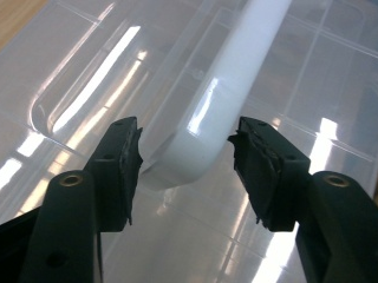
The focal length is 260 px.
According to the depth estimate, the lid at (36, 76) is 302 millimetres from the camera.
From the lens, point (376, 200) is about 343 millimetres away.
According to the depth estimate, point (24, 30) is 321 millimetres from the camera.
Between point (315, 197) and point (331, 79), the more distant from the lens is point (331, 79).
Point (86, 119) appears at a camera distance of 293 millimetres.
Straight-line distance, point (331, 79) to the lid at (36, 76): 389 millimetres.
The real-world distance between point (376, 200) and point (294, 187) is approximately 339 millimetres.
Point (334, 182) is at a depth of 76 millimetres.
